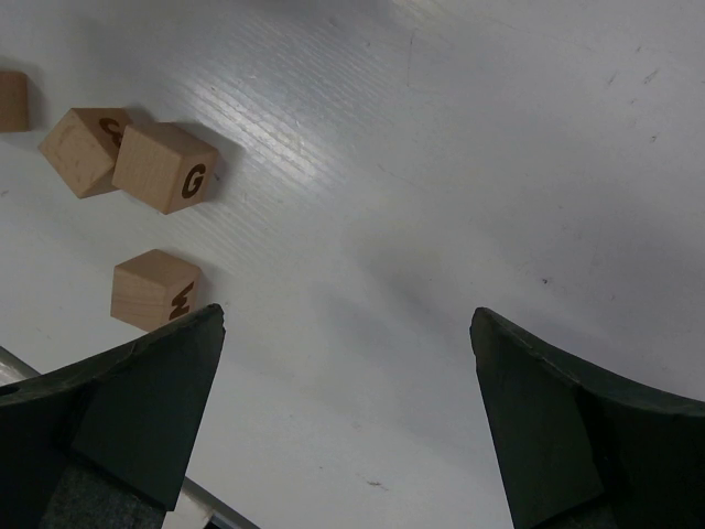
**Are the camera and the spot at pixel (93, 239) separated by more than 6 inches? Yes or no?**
yes

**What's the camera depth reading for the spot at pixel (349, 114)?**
I'd say 7.5 inches.

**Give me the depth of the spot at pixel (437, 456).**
Close to 9.4 inches.

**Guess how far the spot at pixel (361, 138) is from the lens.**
It's 7.6 inches away.

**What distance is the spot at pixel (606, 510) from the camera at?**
I'd say 2.7 inches.

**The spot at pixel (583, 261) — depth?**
Close to 7.4 inches.

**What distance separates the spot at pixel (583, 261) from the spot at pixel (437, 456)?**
About 5.2 inches, straight-line.

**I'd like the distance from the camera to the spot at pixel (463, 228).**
Around 7.7 inches.

